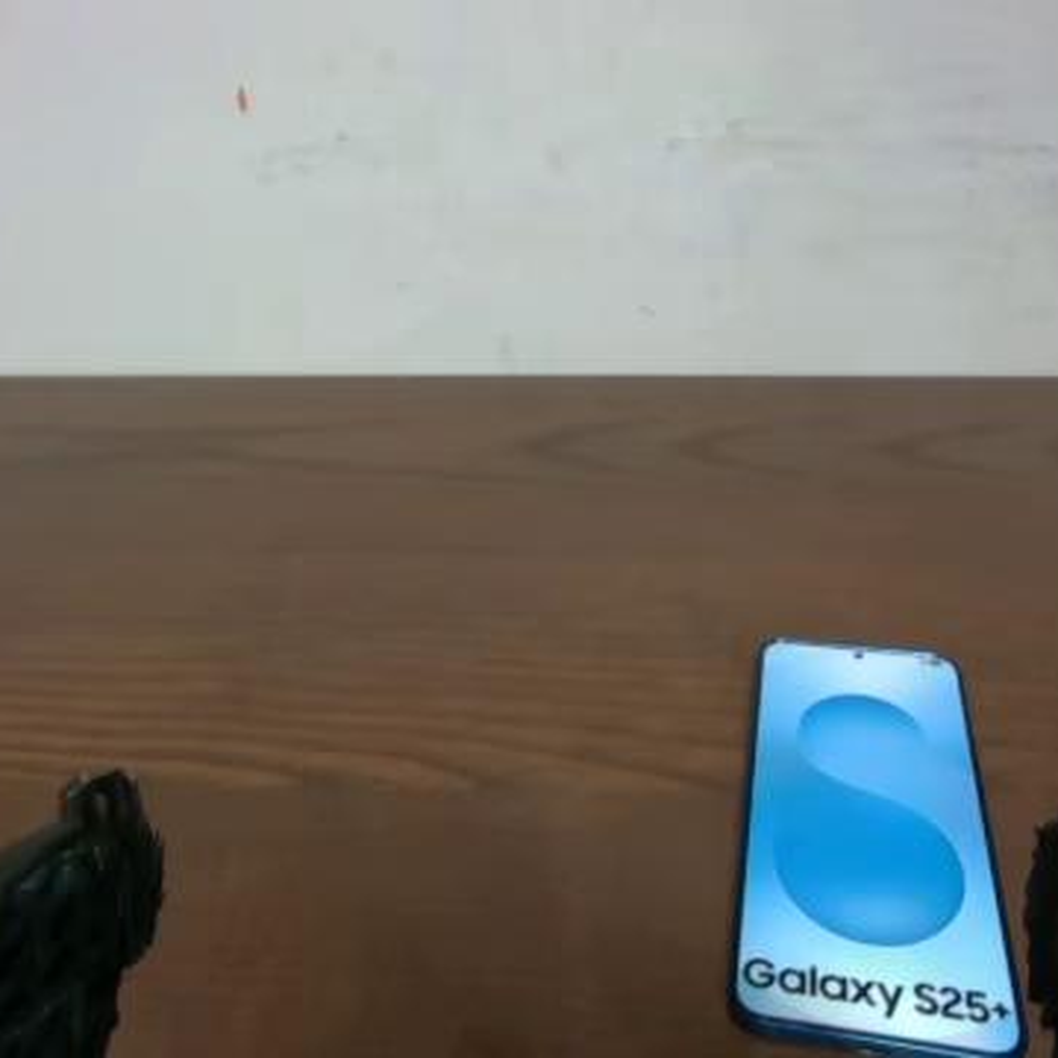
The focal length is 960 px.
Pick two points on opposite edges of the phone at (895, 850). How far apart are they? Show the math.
True size ≈ 7.2 cm
Edges: (746, 838), (992, 859)
Size in the image = √((992 - 746)² + (859 - 838)²) = 247 px
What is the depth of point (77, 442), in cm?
54.3
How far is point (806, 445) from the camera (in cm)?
52.7
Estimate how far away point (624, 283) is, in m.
0.586
